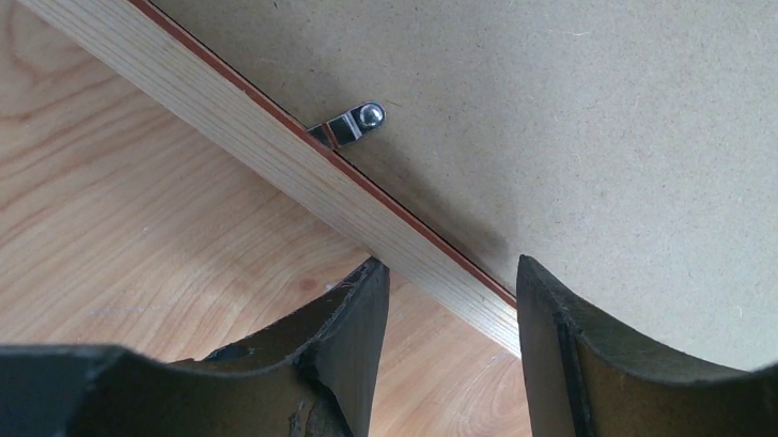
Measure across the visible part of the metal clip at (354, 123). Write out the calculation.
True size ~ 2.0 cm
Edge pixels: (319, 140), (384, 110)
Size in pixels = sqrt((384 - 319)**2 + (140 - 110)**2) = 72 px
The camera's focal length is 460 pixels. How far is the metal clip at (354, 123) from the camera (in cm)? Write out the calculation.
Depth = focal length * true size / size in pixels = 460 * 2.0 / 72 = 12.8 cm
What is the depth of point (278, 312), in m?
0.157
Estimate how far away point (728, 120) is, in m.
0.157
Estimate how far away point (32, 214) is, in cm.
12.3
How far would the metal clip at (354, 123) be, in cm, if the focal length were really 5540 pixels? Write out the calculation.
Depth = focal length * true size / size in pixels = 5540 * 2.0 / 72 = 153.9 cm
